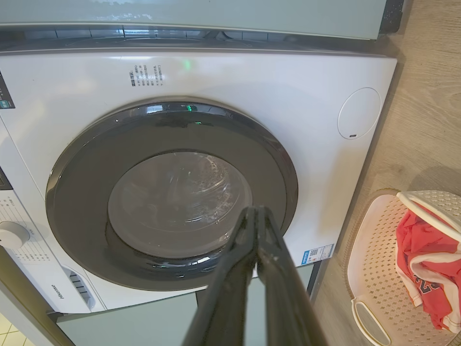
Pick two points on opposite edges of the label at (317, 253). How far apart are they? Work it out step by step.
Physical size ≈ 10.3 cm
Opposite edges: (302, 258), (332, 250)
Size in pixels = sqrt((332 - 302)^2 + (258 - 250)^2) = 31 px
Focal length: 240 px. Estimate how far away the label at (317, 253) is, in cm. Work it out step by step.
Distance from the camera = focal length * physical size / size in pixels = 240 * 10.3 / 31 = 79.7 cm
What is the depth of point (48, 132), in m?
0.387
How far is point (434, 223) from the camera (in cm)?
30.8
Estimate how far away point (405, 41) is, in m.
0.497
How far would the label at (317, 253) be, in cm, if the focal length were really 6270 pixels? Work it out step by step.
Distance from the camera = focal length * physical size / size in pixels = 6270 * 10.3 / 31 = 2083.3 cm
